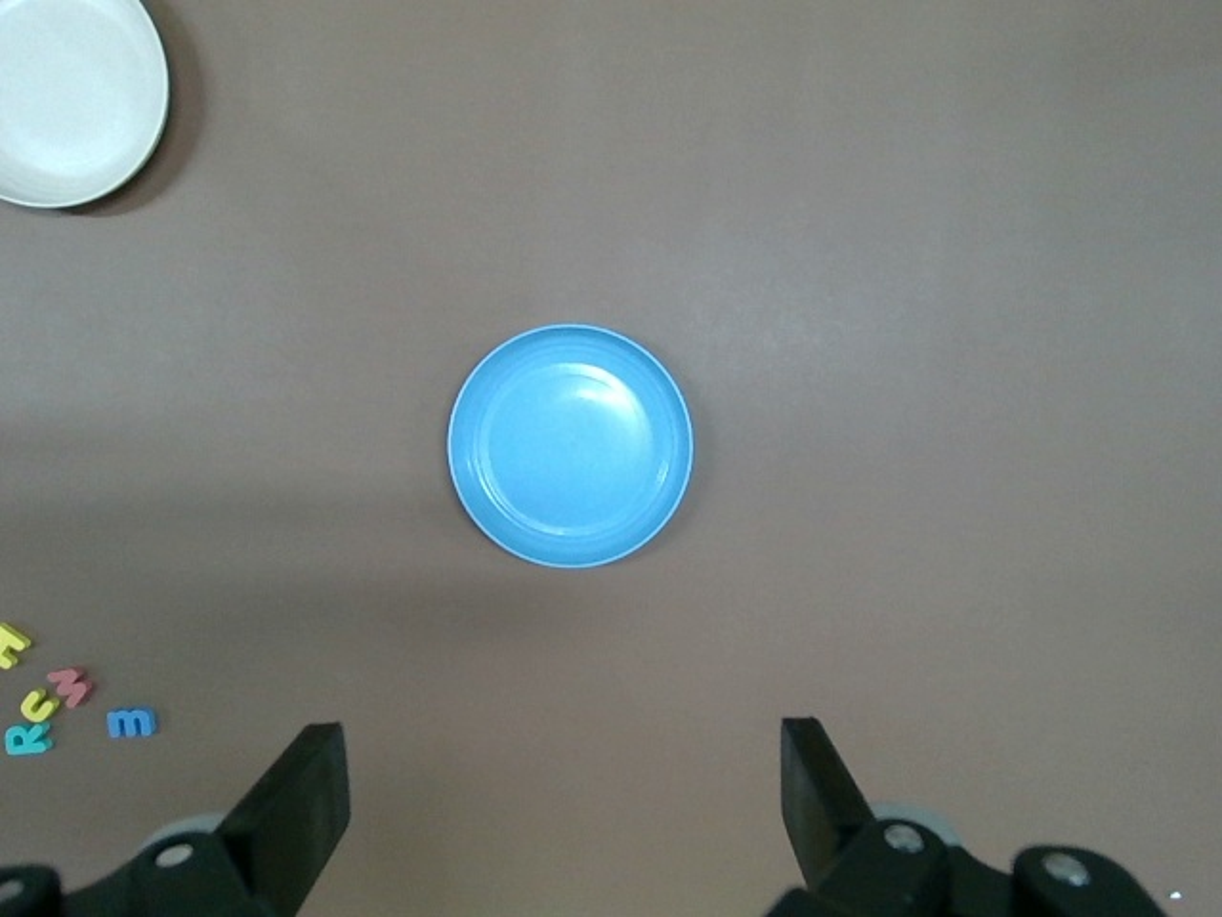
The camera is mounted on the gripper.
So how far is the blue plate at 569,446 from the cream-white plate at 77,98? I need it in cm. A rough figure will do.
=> 49 cm
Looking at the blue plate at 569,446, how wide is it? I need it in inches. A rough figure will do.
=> 8 in
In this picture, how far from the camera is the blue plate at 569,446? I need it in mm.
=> 615 mm
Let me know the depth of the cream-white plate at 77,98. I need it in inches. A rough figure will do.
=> 23 in
